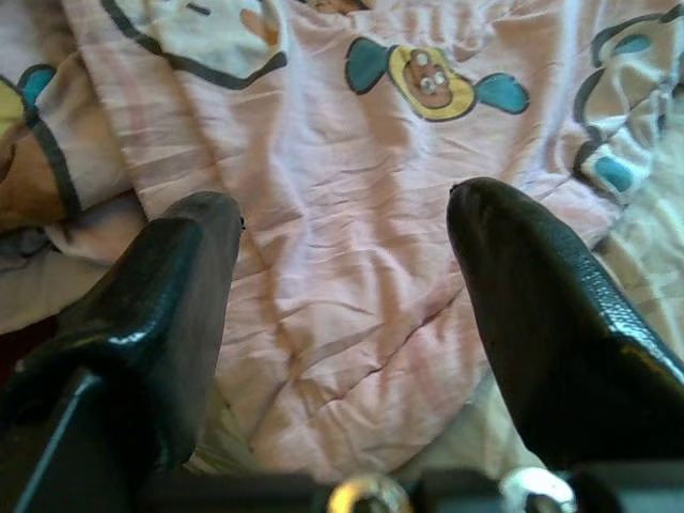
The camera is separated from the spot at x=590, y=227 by 0.281 m.
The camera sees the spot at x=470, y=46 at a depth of 0.374 m.
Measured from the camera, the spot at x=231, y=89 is 0.285 m away.
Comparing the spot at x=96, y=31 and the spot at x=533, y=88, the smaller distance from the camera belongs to the spot at x=96, y=31.
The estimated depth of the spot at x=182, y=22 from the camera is 0.289 m.
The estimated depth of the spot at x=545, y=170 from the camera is 0.305 m.
